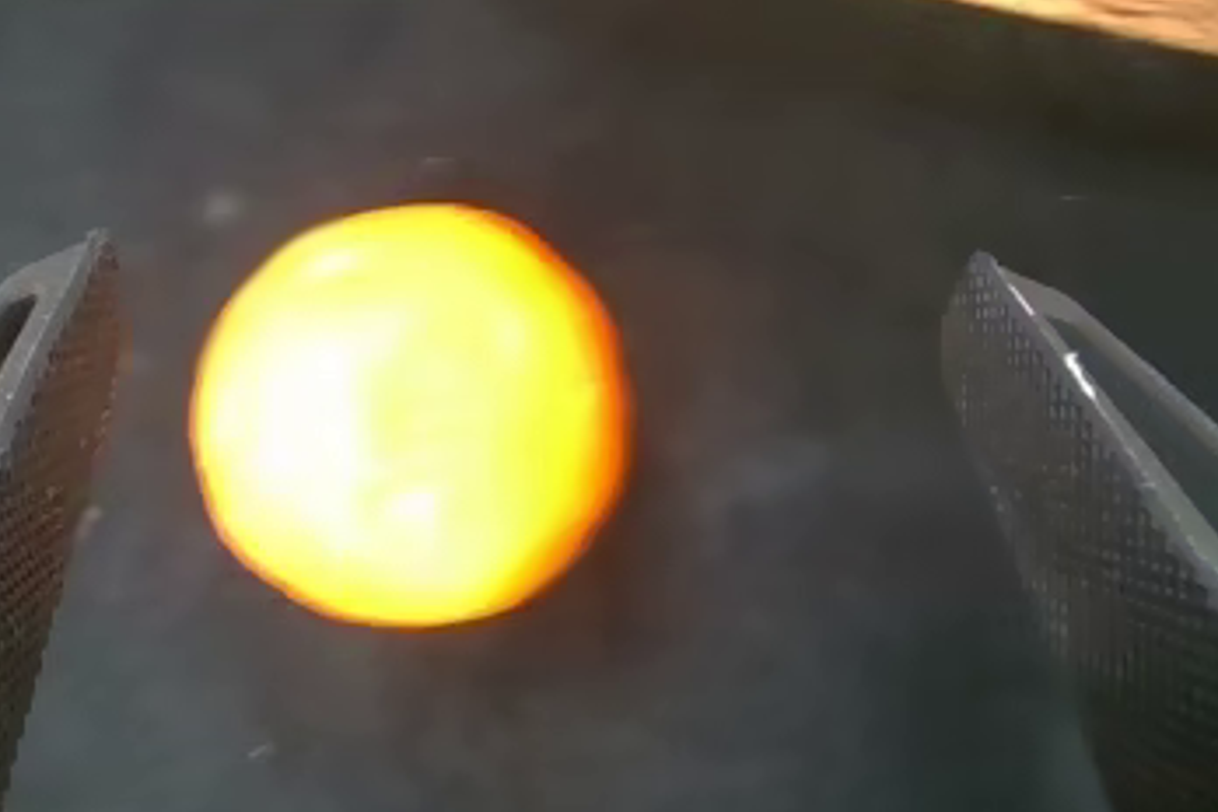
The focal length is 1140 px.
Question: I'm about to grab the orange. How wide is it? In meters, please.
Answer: Around 0.069 m, I'd say.

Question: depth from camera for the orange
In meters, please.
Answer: The depth is 0.167 m.

